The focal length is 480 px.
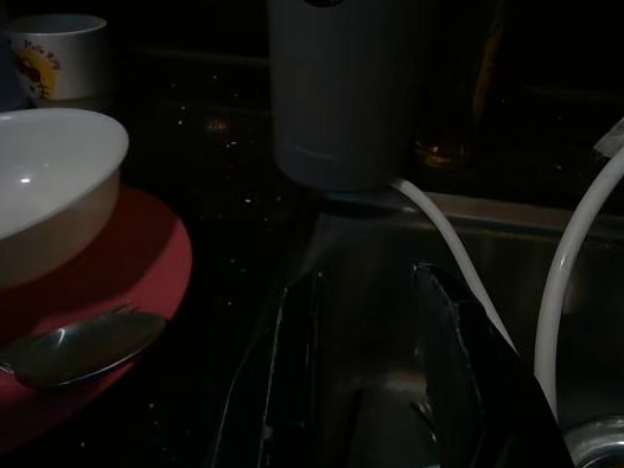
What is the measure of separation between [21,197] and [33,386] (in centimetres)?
15.1

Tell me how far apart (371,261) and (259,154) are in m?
0.132

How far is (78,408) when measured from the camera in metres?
0.189

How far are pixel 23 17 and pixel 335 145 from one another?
0.322m

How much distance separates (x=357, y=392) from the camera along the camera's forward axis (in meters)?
0.422

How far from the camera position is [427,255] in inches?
14.35

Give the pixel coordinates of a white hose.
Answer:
[570, 245]

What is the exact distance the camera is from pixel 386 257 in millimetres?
366

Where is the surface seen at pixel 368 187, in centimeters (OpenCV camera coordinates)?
(4.3, -3.7, 36.0)

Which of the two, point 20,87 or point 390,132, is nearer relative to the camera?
point 390,132

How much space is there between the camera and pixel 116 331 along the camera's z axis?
21.7cm

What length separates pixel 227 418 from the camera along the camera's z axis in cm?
6.8

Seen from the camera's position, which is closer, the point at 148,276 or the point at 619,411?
the point at 148,276

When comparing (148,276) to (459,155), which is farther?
(459,155)

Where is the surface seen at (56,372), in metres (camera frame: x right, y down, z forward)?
(-0.102, 0.055, 0.198)

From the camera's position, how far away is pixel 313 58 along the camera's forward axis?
0.306 m

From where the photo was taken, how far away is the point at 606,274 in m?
0.345

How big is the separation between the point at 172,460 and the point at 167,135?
301 millimetres
